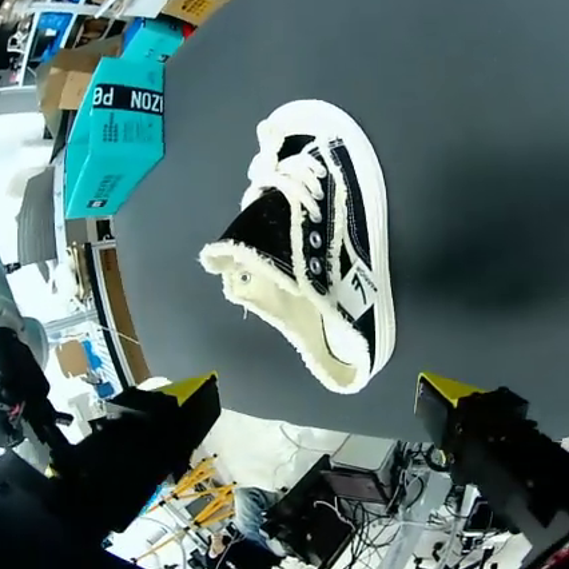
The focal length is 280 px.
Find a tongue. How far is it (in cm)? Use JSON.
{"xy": [261, 229], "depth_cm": 16.6}
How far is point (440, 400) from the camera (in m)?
0.078
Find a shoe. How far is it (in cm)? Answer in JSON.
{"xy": [299, 259], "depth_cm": 16.7}
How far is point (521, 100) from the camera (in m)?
0.150
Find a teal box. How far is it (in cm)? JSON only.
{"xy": [115, 143], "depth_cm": 33.6}
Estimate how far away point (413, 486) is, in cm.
85.5
